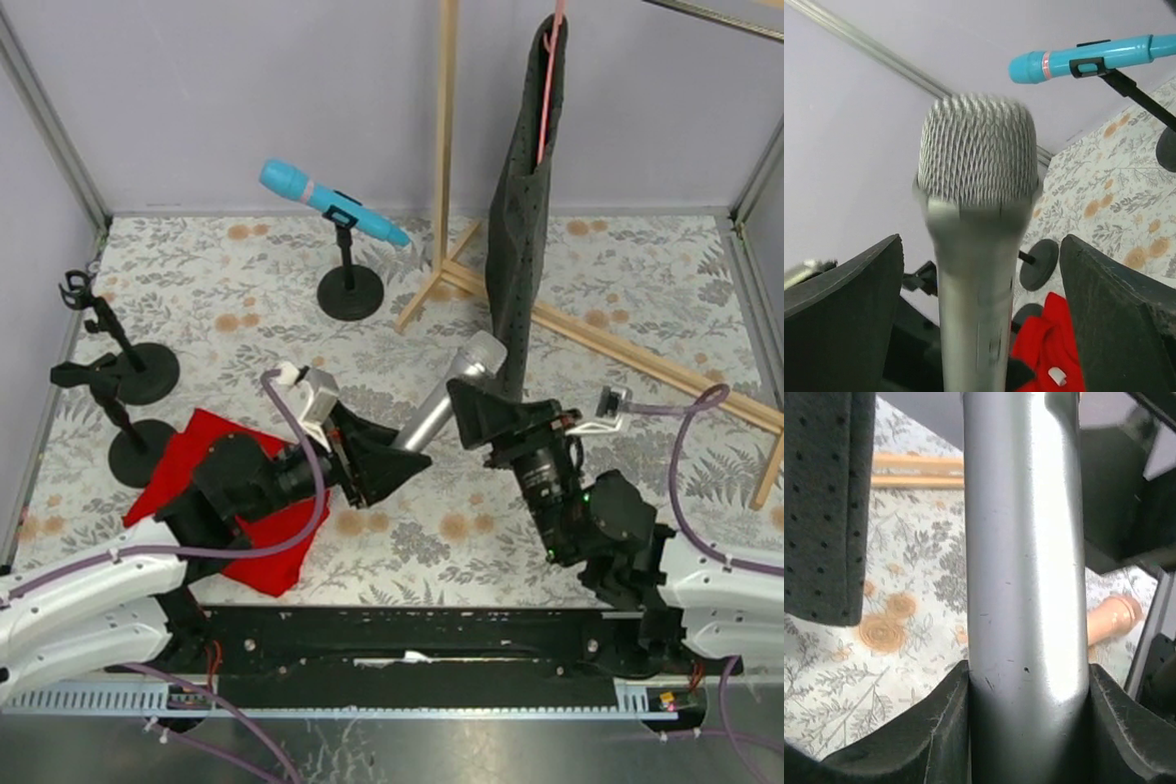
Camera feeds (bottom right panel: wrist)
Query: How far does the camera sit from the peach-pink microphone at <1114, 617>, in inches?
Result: 20.2 inches.
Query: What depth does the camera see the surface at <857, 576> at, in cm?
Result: 33.4 centimetres.
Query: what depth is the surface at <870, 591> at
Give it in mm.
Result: 467 millimetres.
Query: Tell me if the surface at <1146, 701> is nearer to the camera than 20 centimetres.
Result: No.
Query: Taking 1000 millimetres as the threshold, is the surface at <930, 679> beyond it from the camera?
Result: No.
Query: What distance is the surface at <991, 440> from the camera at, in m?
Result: 0.124 metres.
